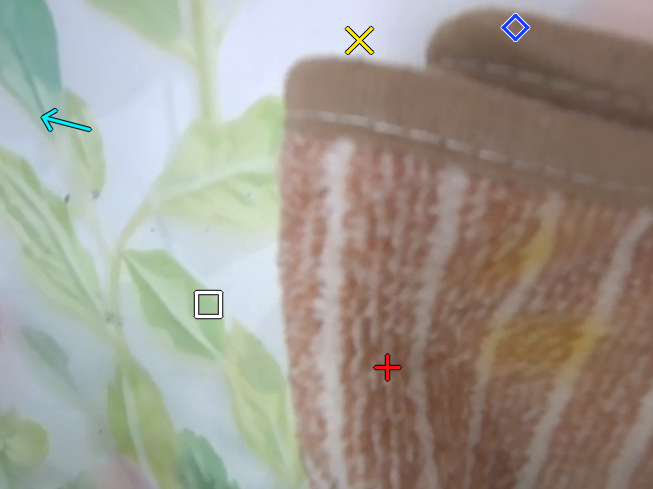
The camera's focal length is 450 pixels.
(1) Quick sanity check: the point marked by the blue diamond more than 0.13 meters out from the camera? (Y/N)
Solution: N
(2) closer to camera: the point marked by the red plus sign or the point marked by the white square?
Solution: The point marked by the red plus sign
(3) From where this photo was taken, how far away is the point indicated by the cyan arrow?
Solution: 0.149 meters
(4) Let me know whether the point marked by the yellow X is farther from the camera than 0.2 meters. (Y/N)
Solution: N
